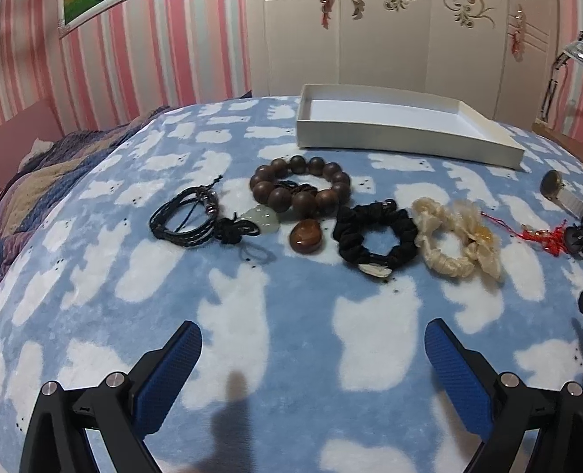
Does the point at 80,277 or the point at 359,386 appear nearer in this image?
the point at 359,386

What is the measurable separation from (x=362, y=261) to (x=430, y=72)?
4.064 ft

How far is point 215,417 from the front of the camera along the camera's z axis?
11.0 centimetres

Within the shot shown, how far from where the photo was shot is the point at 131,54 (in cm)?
145.5

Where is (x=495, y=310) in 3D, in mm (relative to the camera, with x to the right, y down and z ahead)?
(137, 49, 140)

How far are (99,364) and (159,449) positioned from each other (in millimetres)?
71

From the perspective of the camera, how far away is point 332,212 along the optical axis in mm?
221

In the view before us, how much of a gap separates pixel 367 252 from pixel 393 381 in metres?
0.08

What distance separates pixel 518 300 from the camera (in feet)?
0.47

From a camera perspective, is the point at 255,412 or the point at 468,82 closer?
the point at 255,412

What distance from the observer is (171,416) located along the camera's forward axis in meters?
0.11

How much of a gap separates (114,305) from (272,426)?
13.7 centimetres

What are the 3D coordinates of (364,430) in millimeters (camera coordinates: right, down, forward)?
(33, 91, 101)

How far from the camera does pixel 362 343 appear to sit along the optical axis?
138 mm

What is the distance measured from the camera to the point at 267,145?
0.33 metres

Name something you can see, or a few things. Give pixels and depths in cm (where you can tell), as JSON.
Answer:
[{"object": "black cord bracelet", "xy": [183, 217]}, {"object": "wooden bead bracelet", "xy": [300, 182]}, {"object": "black scrunchie", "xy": [374, 240], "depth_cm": 19.7}, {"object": "amber stone", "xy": [306, 236], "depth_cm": 19.2}, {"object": "folded quilt", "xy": [11, 195]}, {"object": "empty white tray", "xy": [404, 140], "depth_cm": 29.6}]

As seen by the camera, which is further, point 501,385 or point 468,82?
point 468,82

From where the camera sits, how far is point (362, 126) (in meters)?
0.29
